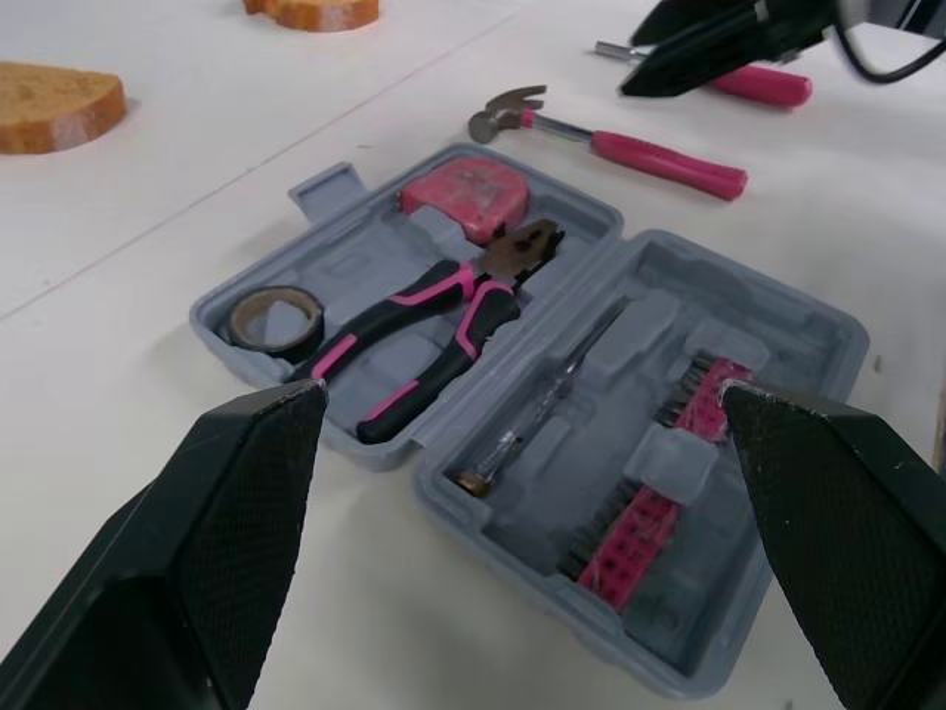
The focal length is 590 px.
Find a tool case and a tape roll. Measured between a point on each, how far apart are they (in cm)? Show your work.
Tool case: pixel (695, 302), depth ≈ 28.6 cm
Tape roll: pixel (277, 321), depth ≈ 26.8 cm
Difference in the image plane ≈ 19.8 cm
Depth difference = 28.6 - 26.8 = 1.8 cm
Straight-line distance = √(difference in the image plane² + depth difference²) = √(19.8² + 1.8²) = 19.9 cm
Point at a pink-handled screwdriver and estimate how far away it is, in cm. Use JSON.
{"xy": [773, 88], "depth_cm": 44.6}
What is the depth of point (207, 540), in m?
0.061
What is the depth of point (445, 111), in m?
0.420
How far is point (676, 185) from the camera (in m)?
0.376
